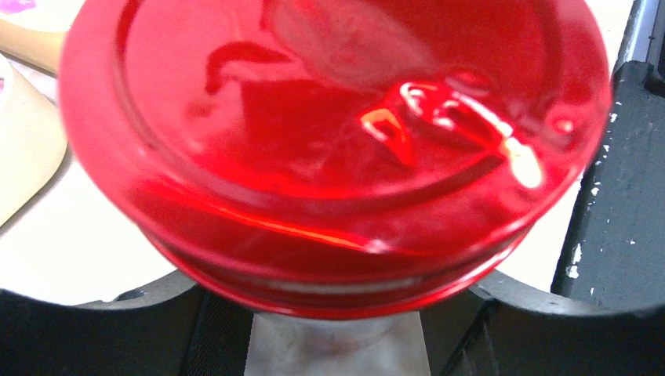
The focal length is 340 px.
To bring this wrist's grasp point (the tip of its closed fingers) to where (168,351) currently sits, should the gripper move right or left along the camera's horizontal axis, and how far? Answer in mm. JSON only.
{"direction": "left", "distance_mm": 32}

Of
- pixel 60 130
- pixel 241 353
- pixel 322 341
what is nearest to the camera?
pixel 241 353

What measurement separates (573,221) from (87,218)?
229 millimetres

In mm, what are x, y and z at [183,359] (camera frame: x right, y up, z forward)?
(-32, -35, 69)

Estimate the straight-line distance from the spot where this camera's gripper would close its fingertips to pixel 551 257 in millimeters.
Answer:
96

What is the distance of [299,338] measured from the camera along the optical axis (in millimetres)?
135

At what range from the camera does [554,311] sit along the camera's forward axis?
0.054 meters

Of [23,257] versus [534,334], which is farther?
[23,257]

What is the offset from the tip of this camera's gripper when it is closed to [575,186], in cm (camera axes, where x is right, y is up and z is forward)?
(11.9, 2.0, 1.8)

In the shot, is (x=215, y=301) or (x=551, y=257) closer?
(x=215, y=301)

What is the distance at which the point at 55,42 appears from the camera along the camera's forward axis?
0.533 ft

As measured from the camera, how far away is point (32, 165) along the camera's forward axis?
5.91 inches

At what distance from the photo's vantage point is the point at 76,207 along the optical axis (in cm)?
16.0

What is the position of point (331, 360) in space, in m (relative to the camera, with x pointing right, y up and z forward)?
(-0.003, -0.067, 0.131)

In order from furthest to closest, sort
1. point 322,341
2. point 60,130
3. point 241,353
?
point 60,130 > point 322,341 > point 241,353

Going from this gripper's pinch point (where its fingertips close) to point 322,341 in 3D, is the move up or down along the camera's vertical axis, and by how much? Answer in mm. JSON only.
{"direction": "down", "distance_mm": 42}

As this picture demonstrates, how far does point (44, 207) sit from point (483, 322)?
0.634ft

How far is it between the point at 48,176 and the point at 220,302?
132mm

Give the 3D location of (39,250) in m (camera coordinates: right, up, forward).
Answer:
(-0.134, -0.028, 0.151)

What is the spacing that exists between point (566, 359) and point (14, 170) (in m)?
0.200

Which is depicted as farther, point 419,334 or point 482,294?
point 419,334

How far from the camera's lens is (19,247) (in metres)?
0.151

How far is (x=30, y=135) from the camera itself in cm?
14.7

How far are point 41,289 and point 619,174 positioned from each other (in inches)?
10.77

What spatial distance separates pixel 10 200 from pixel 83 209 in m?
0.026

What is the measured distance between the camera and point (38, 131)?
150mm

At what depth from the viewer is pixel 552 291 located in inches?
5.64
